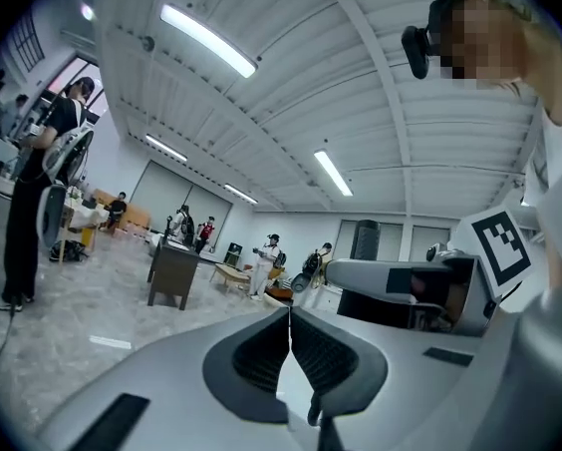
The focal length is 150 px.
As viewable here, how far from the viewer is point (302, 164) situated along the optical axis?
2913 millimetres

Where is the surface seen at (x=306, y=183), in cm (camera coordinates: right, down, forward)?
(54.0, -91.6, 316.4)

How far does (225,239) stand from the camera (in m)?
5.452

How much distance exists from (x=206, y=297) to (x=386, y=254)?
12.377 feet

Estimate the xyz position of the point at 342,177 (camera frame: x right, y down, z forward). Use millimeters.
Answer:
(1000, -808, 2326)

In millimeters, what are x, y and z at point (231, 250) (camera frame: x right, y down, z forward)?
(-1852, 940, 5473)

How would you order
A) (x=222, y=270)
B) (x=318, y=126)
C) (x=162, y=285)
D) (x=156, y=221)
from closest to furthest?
(x=162, y=285) → (x=318, y=126) → (x=222, y=270) → (x=156, y=221)

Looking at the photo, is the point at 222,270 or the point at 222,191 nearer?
the point at 222,270

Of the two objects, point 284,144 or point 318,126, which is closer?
point 318,126

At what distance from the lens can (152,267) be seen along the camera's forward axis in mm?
1805

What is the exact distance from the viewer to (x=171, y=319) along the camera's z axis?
4.332ft

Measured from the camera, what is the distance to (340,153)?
2.271 meters

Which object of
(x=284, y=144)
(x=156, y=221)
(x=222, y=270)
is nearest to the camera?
(x=284, y=144)

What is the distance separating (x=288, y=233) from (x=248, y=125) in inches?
136.88

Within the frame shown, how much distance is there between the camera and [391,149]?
174.6cm

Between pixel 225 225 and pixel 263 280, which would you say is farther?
pixel 225 225

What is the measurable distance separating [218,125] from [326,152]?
207.7cm

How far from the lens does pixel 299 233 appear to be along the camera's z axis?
4.685 meters

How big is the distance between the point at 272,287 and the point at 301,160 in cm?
302.1

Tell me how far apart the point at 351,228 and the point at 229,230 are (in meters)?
4.156

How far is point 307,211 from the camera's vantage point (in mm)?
4673

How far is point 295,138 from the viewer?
7.597ft

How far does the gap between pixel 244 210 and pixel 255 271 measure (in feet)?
9.914
